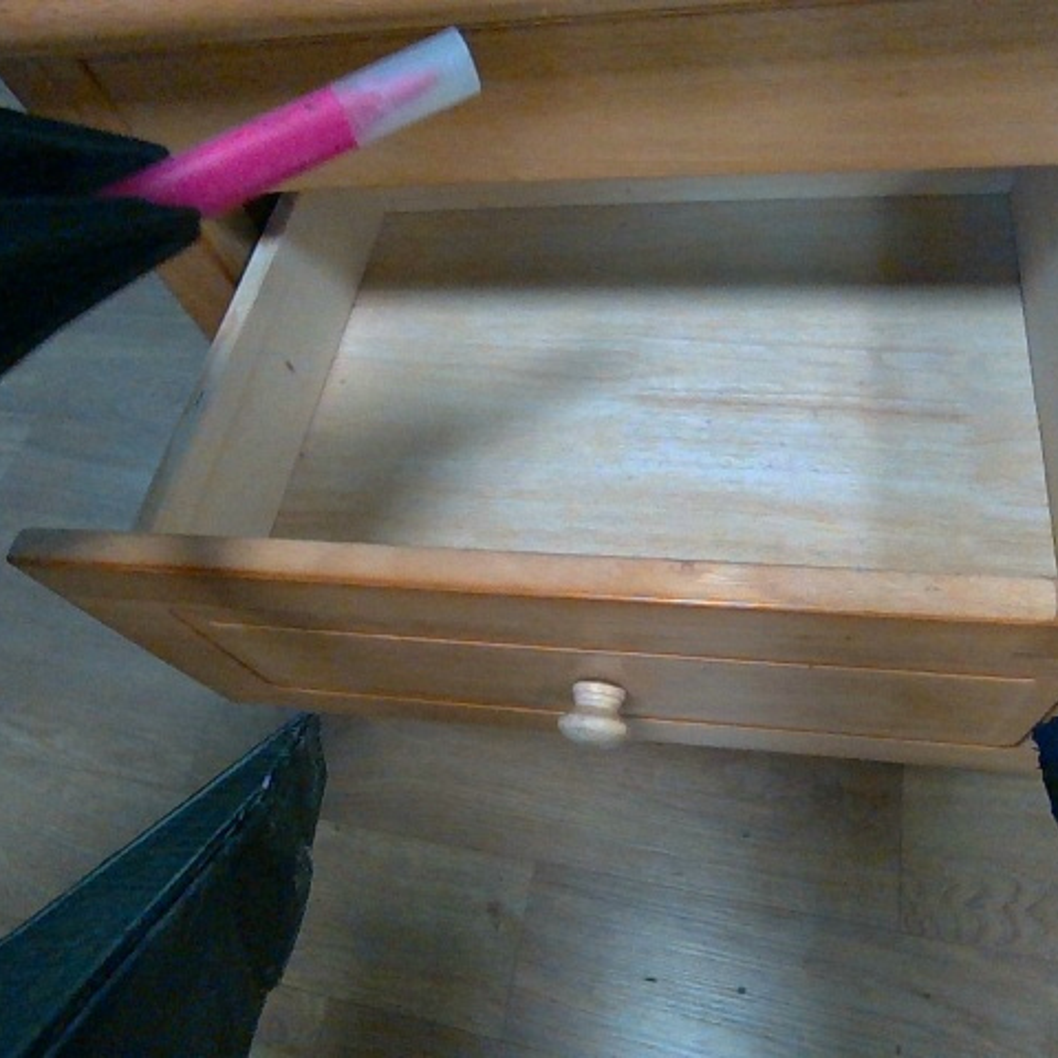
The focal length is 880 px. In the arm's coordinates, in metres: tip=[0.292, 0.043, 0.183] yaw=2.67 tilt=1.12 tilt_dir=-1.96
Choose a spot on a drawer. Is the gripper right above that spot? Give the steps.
Drawer: at (638, 591)
Going straight down, the gripper lands at: (753, 1045)
Error right in the image ≈ -0.015 m
Error up in the image ≈ 0.083 m
Image right, in the arm's axes = (cos(yaw), sin(yaw)) = (cos(2.67), sin(2.67)) = (-0.891, 0.454)
Image up, in the arm's axes = (-sin(yaw), cos(yaw)) = (-0.454, -0.891)
Move = error right × image right + error up × image up = -0.015 × (-0.891, 0.454) + 0.083 × (-0.454, -0.891) = (-0.024, -0.081) m
Target = tip + move = (0.292, 0.043) + (-0.024, -0.081) = (0.268, -0.038) m
Length of the move = √((-0.024)² + (-0.081)²) = 0.084 m
Lined up (within 0.02 m)? 0.084 ≥ 0.02, so no
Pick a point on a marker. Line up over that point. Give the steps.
Marker: at (309, 133)
Going straight down, the gripper lands at: (753, 1045)
Error right in the image ≈ -0.075 m
Error up in the image ≈ 0.150 m
Image right, in the arm's axes = (cos(yaw), sin(yaw)) = (cos(2.67), sin(2.67)) = (-0.891, 0.454)
Image up, in the arm's axes = (-sin(yaw), cos(yaw)) = (-0.454, -0.891)
Move = error right × image right + error up × image up = -0.075 × (-0.891, 0.454) + 0.150 × (-0.454, -0.891) = (-0.001, -0.168) m
Target = tip + move = (0.292, 0.043) + (-0.001, -0.168) = (0.291, -0.125) m
Length of the move = √((-0.001)² + (-0.168)²) = 0.168 m
Lined up before the move (within 0.02 m)? 0.168 ≥ 0.02, so no
